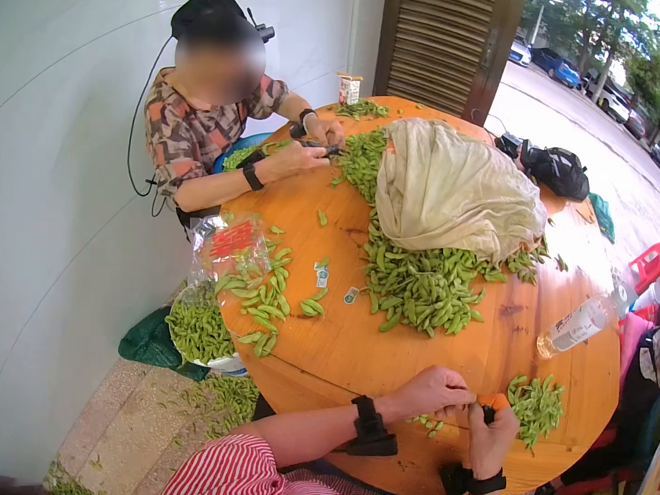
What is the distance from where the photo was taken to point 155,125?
1.770 feet

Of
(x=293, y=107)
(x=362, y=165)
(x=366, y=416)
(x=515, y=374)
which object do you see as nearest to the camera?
(x=366, y=416)

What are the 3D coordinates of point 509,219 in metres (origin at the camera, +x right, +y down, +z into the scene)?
(0.372, -0.056, 0.494)

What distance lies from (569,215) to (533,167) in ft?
0.67

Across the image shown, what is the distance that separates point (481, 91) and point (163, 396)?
249.6 cm

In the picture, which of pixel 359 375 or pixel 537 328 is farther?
pixel 537 328

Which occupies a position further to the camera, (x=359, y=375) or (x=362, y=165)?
(x=362, y=165)

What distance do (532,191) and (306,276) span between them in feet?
1.81

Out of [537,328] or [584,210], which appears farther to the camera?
[584,210]

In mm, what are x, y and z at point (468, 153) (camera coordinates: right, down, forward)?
(281, -189, 496)

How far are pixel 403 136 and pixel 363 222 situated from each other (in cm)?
21.1

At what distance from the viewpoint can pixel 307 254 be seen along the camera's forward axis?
0.52 m

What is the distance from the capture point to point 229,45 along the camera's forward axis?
505 mm

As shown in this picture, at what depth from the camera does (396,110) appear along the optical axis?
0.88 meters

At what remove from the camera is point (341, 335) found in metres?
0.44

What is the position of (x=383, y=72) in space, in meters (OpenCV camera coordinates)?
(0.431, -1.406, 1.915)

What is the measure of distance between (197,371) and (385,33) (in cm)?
242.5

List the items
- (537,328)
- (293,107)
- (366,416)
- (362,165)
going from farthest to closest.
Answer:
(293,107) > (362,165) > (537,328) > (366,416)

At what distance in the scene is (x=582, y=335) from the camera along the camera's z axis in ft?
1.02

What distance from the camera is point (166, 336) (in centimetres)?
92.4

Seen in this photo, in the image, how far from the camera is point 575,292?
497mm

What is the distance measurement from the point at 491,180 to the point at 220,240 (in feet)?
1.72

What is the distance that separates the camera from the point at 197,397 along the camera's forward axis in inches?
36.84
